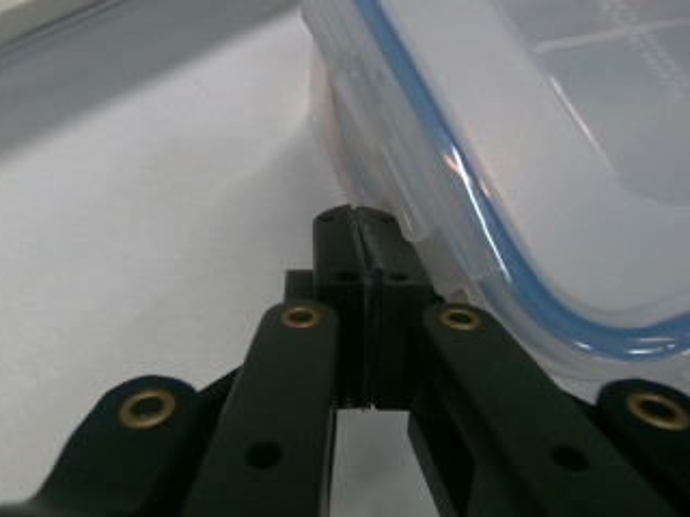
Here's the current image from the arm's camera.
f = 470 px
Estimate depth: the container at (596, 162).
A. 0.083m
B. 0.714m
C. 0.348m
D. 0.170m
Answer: D
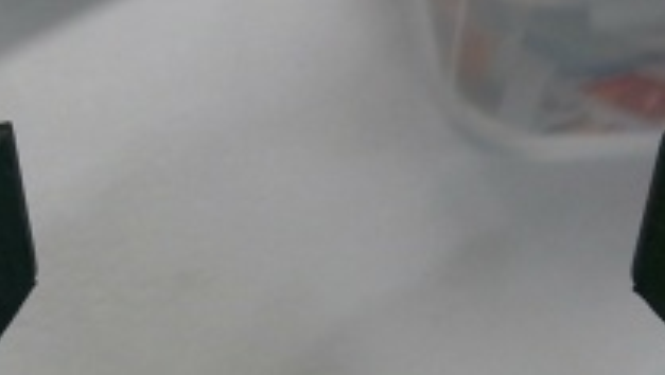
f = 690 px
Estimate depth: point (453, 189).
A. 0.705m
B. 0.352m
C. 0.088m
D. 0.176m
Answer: D
